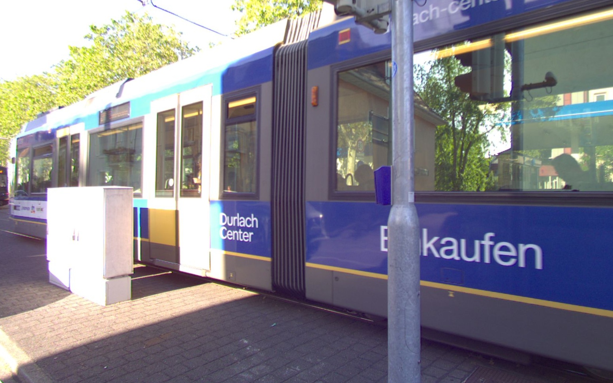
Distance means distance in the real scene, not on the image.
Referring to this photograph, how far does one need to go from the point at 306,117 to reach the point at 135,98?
363 cm

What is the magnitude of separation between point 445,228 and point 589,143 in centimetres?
105

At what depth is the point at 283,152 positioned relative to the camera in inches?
161

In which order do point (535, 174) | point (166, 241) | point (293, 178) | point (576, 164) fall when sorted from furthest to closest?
point (166, 241)
point (293, 178)
point (535, 174)
point (576, 164)

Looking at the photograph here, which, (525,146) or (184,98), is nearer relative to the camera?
(525,146)

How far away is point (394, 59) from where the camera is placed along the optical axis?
201 cm

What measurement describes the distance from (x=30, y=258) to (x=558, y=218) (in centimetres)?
942

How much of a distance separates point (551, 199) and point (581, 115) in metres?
0.54

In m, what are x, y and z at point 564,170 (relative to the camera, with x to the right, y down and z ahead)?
(1.71, -0.14, 2.65)

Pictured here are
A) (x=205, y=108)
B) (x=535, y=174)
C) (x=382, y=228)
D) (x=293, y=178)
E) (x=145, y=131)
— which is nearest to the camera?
(x=535, y=174)

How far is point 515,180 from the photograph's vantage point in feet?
8.98

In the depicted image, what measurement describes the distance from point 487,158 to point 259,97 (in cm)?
258

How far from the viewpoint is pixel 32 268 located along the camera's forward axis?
7.02 m

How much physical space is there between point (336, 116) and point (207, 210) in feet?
8.82

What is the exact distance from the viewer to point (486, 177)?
9.22 ft

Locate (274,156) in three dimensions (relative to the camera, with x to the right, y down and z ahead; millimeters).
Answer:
(-349, -363, 4242)

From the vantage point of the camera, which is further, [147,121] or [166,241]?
[147,121]

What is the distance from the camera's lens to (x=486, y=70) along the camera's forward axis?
274cm

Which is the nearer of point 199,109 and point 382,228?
point 382,228

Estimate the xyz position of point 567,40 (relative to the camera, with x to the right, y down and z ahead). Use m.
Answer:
(1.62, -0.92, 2.47)

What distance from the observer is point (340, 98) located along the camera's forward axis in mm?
6249

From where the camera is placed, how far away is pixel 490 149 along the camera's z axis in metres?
2.69

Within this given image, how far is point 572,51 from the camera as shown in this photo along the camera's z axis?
248 cm
